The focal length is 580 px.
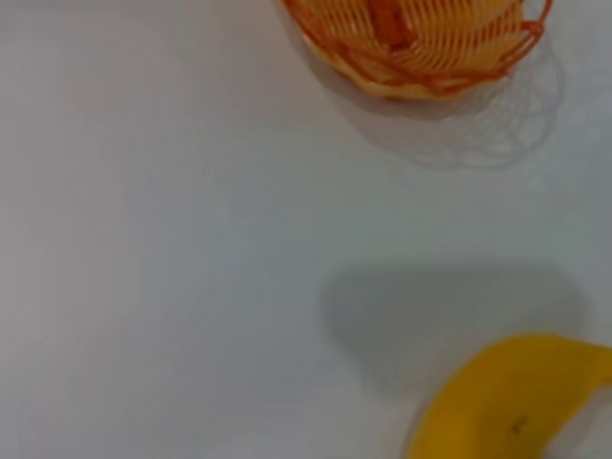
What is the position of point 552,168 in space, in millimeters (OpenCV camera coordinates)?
(108, -28, 264)

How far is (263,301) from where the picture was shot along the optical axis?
0.232m

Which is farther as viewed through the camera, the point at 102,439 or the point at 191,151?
the point at 191,151

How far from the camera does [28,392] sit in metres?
0.213

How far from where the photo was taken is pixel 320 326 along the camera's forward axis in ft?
0.753

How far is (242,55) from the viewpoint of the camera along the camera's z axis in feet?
0.913

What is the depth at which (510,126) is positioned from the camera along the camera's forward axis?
0.890 ft

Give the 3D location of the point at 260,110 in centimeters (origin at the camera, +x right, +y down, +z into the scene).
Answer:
(-2.4, -5.5, 26.6)

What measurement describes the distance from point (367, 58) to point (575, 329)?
0.463ft

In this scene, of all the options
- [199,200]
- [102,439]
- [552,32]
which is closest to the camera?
[102,439]

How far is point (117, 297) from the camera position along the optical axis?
229mm

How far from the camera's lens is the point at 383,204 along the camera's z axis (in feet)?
0.819

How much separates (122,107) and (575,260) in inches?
8.22

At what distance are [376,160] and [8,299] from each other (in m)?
0.161

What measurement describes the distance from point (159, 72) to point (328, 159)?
90 millimetres

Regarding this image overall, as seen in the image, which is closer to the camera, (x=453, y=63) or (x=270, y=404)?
(x=270, y=404)

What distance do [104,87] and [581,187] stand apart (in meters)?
0.220

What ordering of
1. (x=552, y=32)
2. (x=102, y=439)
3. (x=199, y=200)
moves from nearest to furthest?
(x=102, y=439), (x=199, y=200), (x=552, y=32)

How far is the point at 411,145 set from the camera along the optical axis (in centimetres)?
26.3

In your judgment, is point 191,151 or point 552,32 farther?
point 552,32

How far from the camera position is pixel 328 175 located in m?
0.254

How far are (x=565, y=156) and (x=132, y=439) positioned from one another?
0.218m

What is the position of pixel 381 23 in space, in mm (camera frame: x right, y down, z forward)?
(35, -104, 293)
